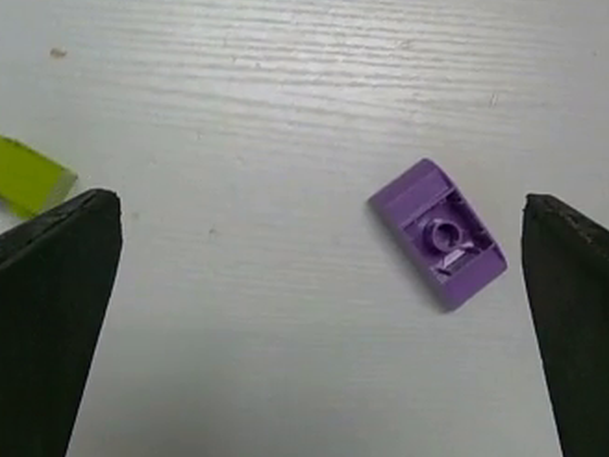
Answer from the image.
The yellow-green brick @ (13, 174) is positioned to the gripper's left.
To center on the purple brick @ (450, 245), the arm must translate right.
Moving straight along its axis, the tool tip reaches the level of the purple brick @ (450, 245) after 81 mm.
The range from the camera to the yellow-green brick @ (13, 174) is 284 mm.
